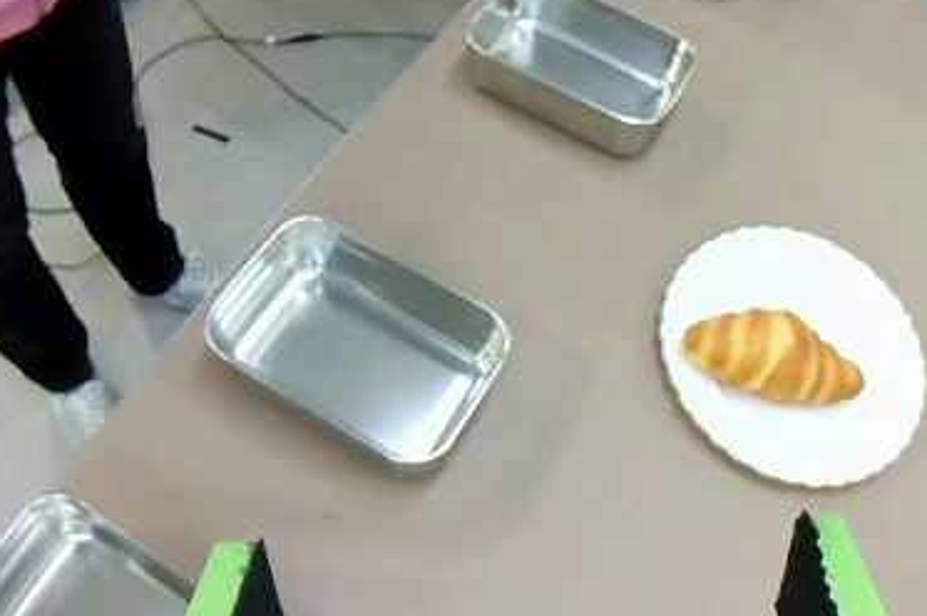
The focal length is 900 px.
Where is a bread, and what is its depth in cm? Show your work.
Pixel: (764, 351)
Endpoints: (774, 311), (774, 401)
Apparent size = 401 - 311 = 90 px
Physical size ≈ 6.6 cm
Distance = focal length · physical size / apparent size = 900 · 6.6 / 90 = 66.0 cm
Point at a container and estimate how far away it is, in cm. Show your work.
Pixel: (602, 75)
Endpoints: (478, 15), (671, 107)
Apparent size = √((671 - 478)² + (107 - 15)²) = 214 px
Physical size ≈ 19.1 cm
Distance = focal length · physical size / apparent size = 900 · 19.1 / 214 = 80.3 cm
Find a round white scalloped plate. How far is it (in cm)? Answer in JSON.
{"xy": [801, 274], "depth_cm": 69.9}
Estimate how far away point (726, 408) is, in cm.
63.1
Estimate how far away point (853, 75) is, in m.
0.849
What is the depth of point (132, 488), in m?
0.571
